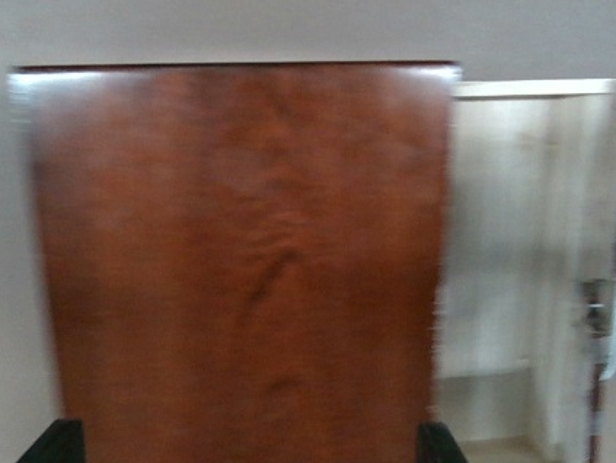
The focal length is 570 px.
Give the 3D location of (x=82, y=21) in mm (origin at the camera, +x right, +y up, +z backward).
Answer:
(-205, 192, -505)

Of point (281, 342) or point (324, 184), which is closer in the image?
point (324, 184)

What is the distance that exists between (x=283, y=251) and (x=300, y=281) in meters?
0.023

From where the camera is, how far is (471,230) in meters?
0.592

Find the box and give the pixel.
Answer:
[245, 305]

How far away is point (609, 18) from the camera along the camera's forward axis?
55.0 centimetres

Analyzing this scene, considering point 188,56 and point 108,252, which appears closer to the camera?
point 108,252

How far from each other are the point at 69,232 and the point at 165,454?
0.543 ft

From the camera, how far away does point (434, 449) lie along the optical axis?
0.443 ft

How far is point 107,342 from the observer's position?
358 mm

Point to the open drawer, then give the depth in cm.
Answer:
(529, 277), 61.2 cm

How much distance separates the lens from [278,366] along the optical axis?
37.1 centimetres

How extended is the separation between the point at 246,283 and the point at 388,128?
0.129 metres

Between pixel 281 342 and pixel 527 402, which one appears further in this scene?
pixel 527 402

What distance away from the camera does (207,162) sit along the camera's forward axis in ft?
1.103

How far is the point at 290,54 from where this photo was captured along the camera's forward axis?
52.9 cm

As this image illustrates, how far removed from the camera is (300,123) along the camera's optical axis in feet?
1.099

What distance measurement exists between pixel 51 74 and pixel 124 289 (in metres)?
0.134

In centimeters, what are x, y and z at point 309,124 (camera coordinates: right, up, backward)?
(0.1, 6.3, -33.6)
